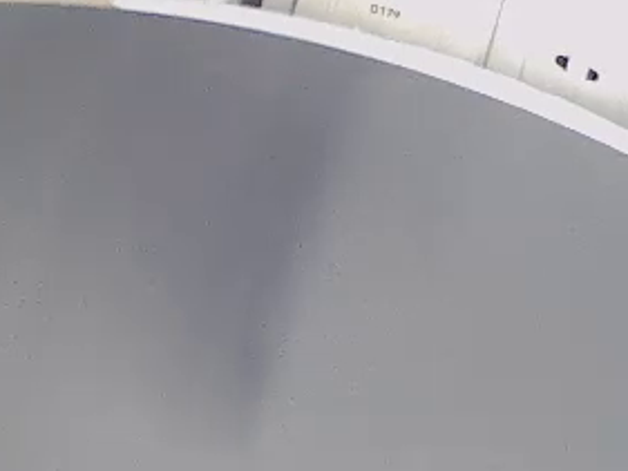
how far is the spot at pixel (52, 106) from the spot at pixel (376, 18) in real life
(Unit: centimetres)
Roughly 16.5cm in a straight line.
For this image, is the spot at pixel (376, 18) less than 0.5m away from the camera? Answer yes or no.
yes
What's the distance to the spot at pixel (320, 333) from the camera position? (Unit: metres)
Depth: 0.145m.
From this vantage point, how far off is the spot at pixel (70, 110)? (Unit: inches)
The depth is 6.2in.
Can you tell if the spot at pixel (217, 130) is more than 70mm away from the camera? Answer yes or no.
yes
